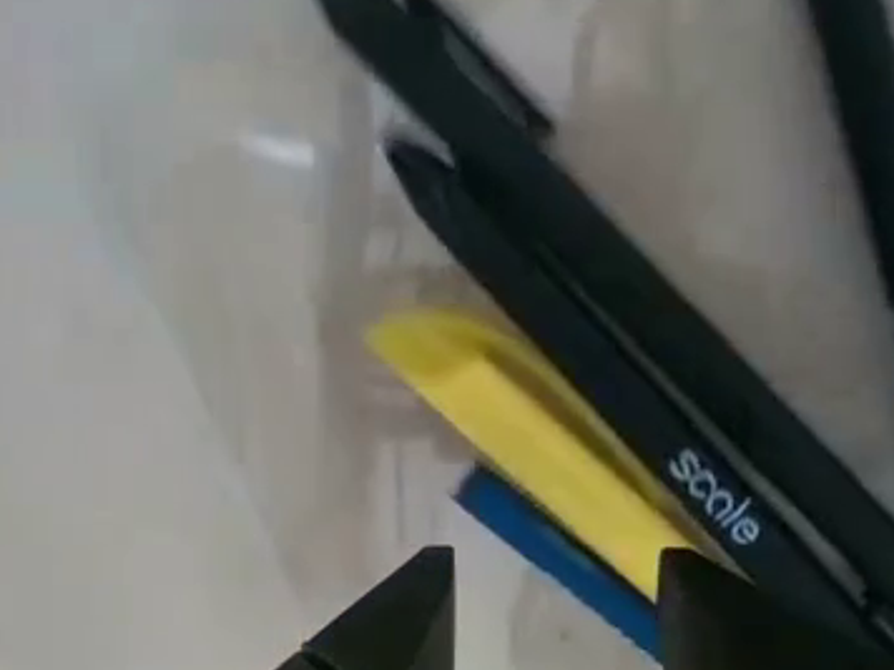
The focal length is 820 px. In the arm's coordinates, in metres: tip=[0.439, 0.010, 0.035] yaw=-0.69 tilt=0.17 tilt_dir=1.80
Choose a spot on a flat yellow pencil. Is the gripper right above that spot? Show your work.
Flat yellow pencil: at (508, 422)
Spot straight below the gripper: (571, 522)
Gap right in the image ≈ -0.011 m
Gap up in the image ≈ 0.016 m
Image right, in the arm's axes = (cos(yaw), sin(yaw)) = (cos(-0.69), sin(-0.69)) = (0.771, -0.637)
Image up, in the arm's axes = (-sin(yaw), cos(yaw)) = (0.637, 0.771)
Move = gap right * image right + gap up * image up = -0.011 * (0.771, -0.637) + 0.016 * (0.637, 0.771) = (0.002, 0.019) m
New position = tip + move = (0.439, 0.010) + (0.002, 0.019) = (0.441, 0.029) m
Length of the move = sqrt(0.002^2 + 0.019^2) = 0.019 m
Lined up (within 0.02 m)? 0.019 < 0.02, so yes
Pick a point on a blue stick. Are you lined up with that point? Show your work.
Blue stick: at (556, 565)
Spot straight below the gripper: (571, 522)
Gap right in the image ≈ -0.002 m
Gap up in the image ≈ -0.010 m
Image right, in the arm's axes = (cos(yaw), sin(yaw)) = (cos(-0.69), sin(-0.69)) = (0.771, -0.637)
Image up, in the arm's axes = (-sin(yaw), cos(yaw)) = (0.637, 0.771)
Move = gap right * image right + gap up * image up = -0.002 * (0.771, -0.637) + (-0.010) * (0.637, 0.771) = (-0.008, -0.006) m
New position = tip + move = (0.439, 0.010) + (-0.008, -0.006) = (0.431, 0.004) m
Length of the move = sqrt((-0.008)^2 + (-0.006)^2) = 0.010 m
Lined up (within 0.02 m)? 0.010 < 0.02, so yes
